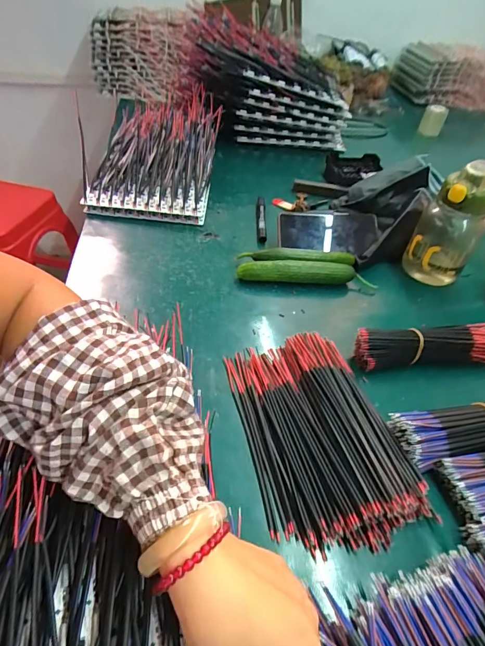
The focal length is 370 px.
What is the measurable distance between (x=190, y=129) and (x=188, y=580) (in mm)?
697

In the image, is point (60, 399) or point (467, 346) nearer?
point (60, 399)

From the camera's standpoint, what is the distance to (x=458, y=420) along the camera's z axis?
0.367 meters

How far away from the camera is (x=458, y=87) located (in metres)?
1.267

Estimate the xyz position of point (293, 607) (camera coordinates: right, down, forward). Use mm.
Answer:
(30, 168, 220)

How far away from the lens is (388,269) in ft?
1.998

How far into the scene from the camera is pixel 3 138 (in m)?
1.290

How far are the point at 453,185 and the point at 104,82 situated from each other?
93.0cm

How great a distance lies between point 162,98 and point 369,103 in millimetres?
637

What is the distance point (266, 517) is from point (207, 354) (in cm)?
18.5

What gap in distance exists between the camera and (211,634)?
19.8 centimetres

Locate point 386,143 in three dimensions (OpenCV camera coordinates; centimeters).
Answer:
(41.1, -51.2, 106.3)

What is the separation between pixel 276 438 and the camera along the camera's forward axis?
37.2 centimetres

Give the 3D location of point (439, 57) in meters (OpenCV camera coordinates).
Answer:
(0.630, -0.846, 1.191)

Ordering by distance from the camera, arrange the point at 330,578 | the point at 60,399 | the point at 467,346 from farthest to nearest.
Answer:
the point at 467,346 → the point at 330,578 → the point at 60,399

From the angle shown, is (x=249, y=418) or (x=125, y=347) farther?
(x=249, y=418)

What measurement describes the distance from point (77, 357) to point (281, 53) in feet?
2.846

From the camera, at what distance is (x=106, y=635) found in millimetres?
243

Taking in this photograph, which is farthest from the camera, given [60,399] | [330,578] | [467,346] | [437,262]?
[437,262]

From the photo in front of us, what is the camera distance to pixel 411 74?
1213 millimetres

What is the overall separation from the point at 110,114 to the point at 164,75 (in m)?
0.183

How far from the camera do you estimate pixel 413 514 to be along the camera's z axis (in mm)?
323

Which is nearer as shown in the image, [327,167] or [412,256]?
[412,256]
